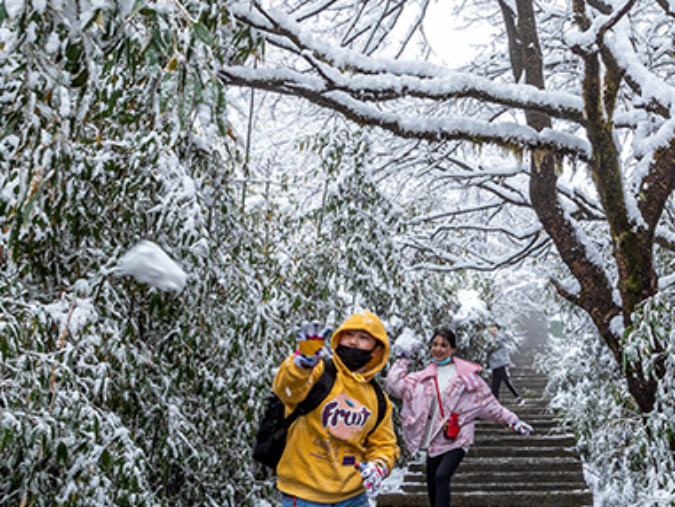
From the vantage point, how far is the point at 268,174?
34.9 feet

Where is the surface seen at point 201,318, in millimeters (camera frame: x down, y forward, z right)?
(342, 5113, -709)

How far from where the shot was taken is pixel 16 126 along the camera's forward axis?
8.77 feet

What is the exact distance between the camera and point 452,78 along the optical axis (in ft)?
17.5

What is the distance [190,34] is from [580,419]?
30.3 ft

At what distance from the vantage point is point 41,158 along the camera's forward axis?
2650 millimetres

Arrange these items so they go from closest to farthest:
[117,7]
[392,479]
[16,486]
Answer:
[117,7] < [16,486] < [392,479]

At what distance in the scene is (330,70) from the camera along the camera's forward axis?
530cm

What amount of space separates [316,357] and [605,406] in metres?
5.81

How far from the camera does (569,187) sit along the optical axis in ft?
25.0

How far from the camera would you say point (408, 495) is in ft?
27.0

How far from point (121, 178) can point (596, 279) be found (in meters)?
3.12

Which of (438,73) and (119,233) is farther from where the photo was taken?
(438,73)

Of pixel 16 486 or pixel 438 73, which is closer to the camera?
pixel 16 486

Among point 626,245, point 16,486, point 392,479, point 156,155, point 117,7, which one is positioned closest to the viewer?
point 117,7

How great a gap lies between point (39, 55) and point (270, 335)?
3.93 m

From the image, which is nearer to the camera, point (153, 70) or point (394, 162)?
point (153, 70)

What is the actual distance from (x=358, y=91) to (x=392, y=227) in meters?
5.02

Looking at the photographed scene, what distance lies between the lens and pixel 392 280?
10185mm

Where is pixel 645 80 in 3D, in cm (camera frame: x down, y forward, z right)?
(-112, 580, 199)

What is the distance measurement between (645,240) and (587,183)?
4.13 metres

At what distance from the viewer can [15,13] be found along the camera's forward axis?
2.28 m

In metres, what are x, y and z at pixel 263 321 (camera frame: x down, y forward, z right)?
(0.42, 5.87, -0.44)
